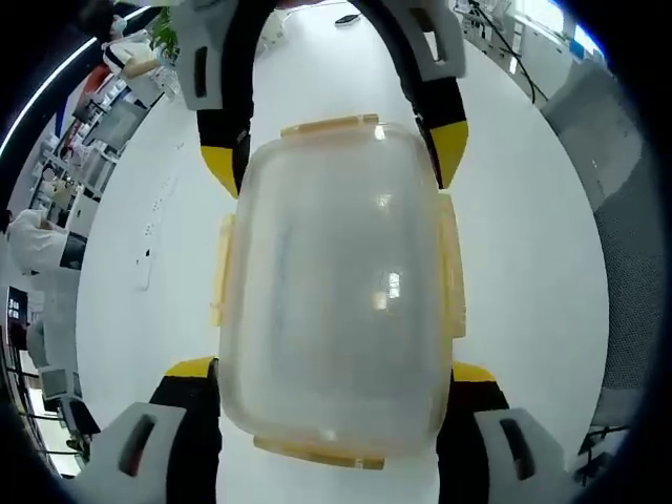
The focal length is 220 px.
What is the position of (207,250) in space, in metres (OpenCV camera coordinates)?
(-0.132, -0.010, 0.207)

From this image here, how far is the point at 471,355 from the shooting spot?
0.415 ft

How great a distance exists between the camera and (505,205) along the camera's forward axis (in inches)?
5.85

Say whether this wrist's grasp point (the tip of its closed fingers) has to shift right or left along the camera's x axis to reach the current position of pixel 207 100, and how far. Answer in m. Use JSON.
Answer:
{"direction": "left", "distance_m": 0.055}

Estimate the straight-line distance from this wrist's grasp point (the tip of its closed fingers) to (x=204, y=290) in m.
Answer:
0.147

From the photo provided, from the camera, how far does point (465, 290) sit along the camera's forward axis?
141 millimetres

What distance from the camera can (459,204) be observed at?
15.9cm

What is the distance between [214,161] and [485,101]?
31.6 cm

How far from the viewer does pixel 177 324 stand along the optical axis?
0.194 meters

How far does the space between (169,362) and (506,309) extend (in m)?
0.336

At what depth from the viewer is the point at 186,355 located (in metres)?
0.182

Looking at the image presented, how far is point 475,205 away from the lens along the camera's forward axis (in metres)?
0.155

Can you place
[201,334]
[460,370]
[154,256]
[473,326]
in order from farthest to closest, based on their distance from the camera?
[154,256] → [201,334] → [473,326] → [460,370]

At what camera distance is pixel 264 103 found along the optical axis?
26.3 centimetres

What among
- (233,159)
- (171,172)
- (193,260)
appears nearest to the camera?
(233,159)

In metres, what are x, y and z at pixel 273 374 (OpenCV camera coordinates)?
(-0.036, 0.068, 0.117)

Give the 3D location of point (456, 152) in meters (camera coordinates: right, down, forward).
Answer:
(0.061, -0.053, 0.089)

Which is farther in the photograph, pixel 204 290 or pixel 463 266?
pixel 204 290

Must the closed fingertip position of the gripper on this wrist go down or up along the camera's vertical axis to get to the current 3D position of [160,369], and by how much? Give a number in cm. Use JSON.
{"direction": "down", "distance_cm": 8.4}

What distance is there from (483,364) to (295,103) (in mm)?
351

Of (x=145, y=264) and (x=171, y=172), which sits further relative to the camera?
(x=171, y=172)

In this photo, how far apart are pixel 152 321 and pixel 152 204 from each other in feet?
0.645

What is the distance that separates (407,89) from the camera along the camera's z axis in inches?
2.98

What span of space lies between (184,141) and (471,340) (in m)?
0.500

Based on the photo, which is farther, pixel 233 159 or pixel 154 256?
pixel 154 256

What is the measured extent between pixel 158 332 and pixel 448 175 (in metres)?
0.325

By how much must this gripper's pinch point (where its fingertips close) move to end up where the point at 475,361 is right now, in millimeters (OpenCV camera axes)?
(105, 23, 0)
